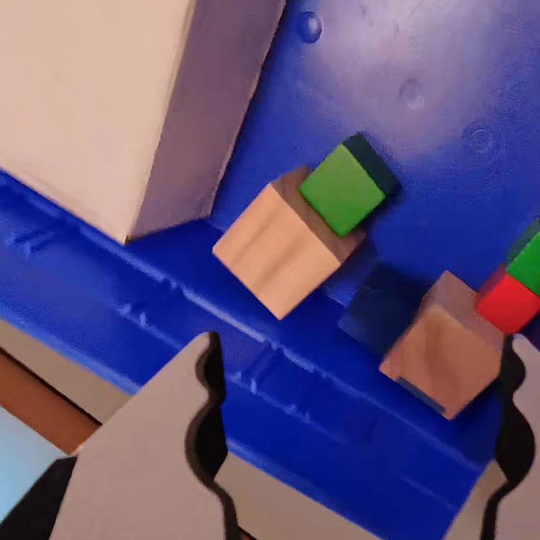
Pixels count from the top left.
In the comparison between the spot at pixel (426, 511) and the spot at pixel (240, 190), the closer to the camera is the spot at pixel (426, 511).
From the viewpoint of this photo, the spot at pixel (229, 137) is 23.4 centimeters away.
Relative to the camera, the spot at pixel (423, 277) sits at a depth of 22.7 centimeters.
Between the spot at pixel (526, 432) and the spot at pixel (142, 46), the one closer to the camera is the spot at pixel (526, 432).
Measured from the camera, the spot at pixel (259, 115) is 23.5 centimeters away.
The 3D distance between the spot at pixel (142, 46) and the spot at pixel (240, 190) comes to 7.6 centimeters.
